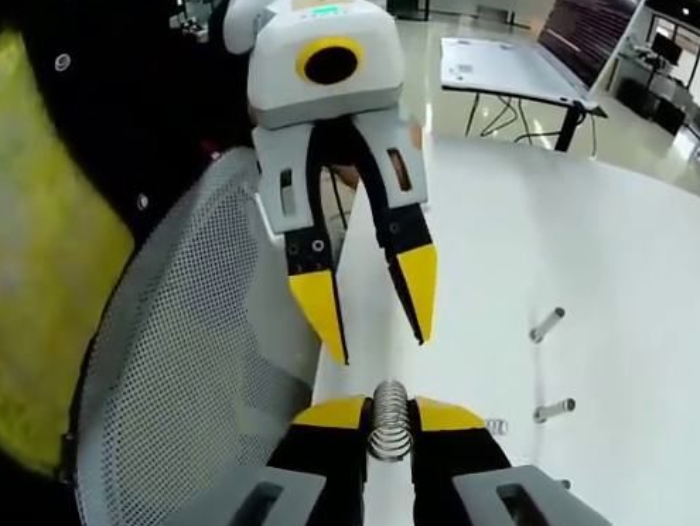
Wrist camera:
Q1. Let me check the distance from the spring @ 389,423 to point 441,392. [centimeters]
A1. around 18.6 cm

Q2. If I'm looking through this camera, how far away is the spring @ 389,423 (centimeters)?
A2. around 9.3 cm

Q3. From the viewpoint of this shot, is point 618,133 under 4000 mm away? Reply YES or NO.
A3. YES

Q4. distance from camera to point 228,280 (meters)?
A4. around 0.251 m

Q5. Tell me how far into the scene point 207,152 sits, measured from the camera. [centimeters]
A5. around 22.5 cm

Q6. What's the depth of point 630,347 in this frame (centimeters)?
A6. around 23.2 cm

